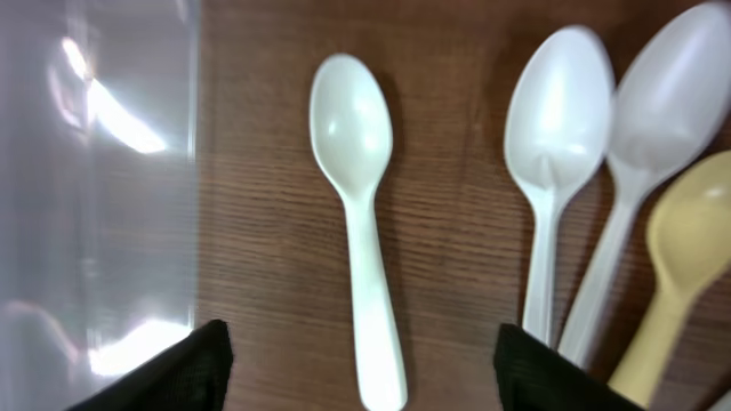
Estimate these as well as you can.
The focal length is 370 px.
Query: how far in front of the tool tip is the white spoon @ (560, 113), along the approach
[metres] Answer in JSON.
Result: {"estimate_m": 0.076}
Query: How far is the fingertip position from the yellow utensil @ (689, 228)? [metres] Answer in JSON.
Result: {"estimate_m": 0.145}
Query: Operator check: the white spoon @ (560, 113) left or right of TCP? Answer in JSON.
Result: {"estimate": "right"}
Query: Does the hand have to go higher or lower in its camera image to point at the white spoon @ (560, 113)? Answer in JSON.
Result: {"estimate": "up"}
